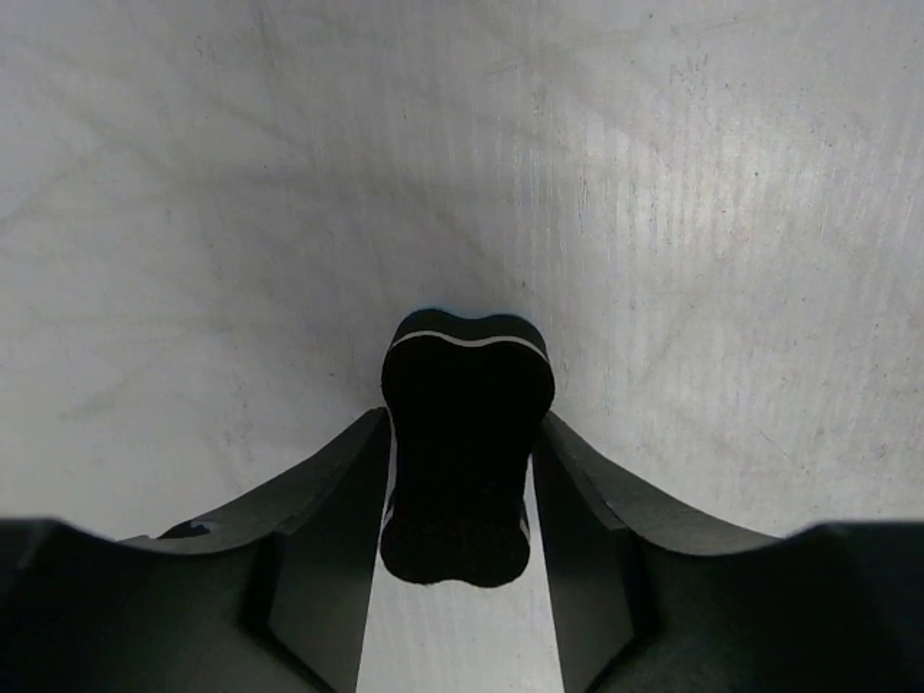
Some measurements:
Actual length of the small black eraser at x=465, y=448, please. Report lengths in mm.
68 mm
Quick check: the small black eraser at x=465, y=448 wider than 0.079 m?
no
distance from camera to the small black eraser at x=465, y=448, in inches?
5.3 in
